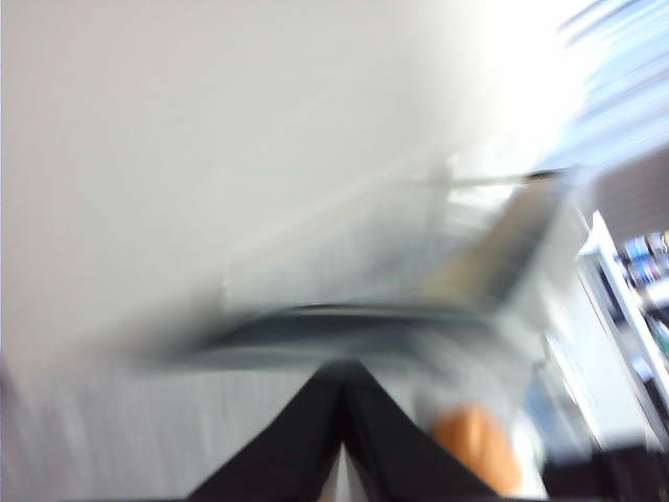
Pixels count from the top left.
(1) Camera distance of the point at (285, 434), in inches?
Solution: 3.3 in
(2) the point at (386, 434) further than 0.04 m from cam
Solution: yes
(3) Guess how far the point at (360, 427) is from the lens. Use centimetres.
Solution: 8.4 cm
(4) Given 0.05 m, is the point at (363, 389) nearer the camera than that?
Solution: no
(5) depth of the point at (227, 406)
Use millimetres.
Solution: 280 mm
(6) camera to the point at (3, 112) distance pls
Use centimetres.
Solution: 24.1 cm
